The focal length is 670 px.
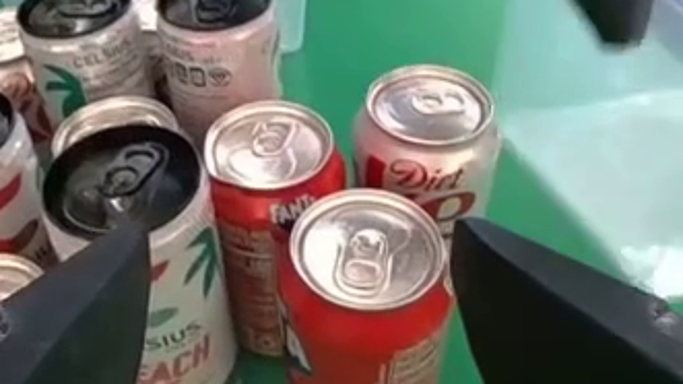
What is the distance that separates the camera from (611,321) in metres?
0.08

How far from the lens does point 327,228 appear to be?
251 mm

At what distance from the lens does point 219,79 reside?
0.30m

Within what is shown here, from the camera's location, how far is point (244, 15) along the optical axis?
0.962 feet

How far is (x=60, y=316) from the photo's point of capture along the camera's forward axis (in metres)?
0.07

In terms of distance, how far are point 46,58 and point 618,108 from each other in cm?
37.9

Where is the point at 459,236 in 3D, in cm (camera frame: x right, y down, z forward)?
(1.8, 0.7, 11.0)

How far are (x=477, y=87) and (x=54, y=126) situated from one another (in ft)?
0.67

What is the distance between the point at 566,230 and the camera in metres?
0.41

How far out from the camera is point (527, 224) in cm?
41.4

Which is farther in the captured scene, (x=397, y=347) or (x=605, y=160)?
(x=605, y=160)

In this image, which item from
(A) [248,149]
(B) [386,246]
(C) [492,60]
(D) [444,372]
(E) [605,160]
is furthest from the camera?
(C) [492,60]

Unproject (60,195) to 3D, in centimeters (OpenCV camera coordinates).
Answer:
(-9.3, 0.1, 21.4)

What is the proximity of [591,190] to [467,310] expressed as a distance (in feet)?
1.16

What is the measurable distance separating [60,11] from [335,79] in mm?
249

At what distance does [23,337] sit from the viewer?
6.6 centimetres

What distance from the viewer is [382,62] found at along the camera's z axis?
20.63 inches

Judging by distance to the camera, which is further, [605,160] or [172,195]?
[605,160]

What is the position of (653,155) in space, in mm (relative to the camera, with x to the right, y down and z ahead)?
(197, -24, 454)

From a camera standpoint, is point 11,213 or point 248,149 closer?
point 11,213

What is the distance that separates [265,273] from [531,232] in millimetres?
186

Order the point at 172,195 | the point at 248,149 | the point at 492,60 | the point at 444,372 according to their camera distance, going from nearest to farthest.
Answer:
the point at 172,195 < the point at 248,149 < the point at 444,372 < the point at 492,60

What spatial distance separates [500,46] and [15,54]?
1.191 ft
